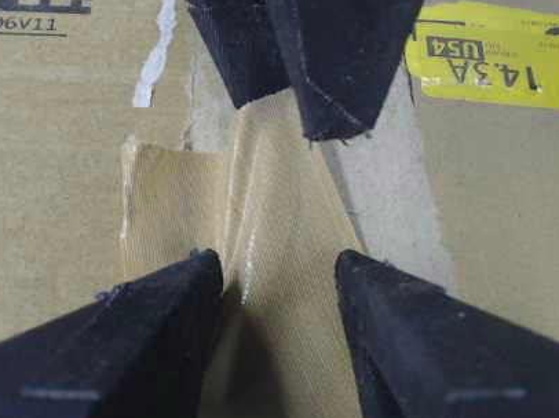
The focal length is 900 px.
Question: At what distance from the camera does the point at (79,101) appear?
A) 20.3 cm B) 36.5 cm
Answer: A

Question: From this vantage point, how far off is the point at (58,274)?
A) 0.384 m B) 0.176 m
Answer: B

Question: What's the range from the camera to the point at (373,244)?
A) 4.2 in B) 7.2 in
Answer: B

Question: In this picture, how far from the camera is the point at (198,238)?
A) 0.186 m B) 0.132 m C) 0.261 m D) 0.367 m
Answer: A

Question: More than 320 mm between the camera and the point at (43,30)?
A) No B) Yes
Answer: A

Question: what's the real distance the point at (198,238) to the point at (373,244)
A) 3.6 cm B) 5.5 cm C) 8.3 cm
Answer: A

